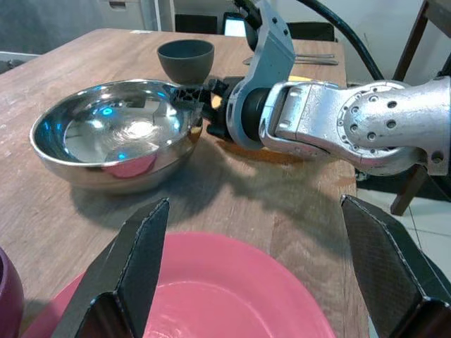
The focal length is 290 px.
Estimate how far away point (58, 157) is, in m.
0.300
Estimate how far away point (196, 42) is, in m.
0.482
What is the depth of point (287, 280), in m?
0.208
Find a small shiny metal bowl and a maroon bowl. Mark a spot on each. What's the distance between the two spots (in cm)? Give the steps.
Small shiny metal bowl: at (115, 137), depth ≈ 34.5 cm
Maroon bowl: at (11, 291), depth ≈ 17.5 cm
Offset across the image ≈ 11.2 cm
Depth offset = 34.5 − 17.5 = 17.0 cm
Straight-line distance = √(offset across the image² + depth offset²) = √(11.2² + 17.0²) = 20.4 cm
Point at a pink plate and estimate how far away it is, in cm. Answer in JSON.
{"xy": [221, 288], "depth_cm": 22.4}
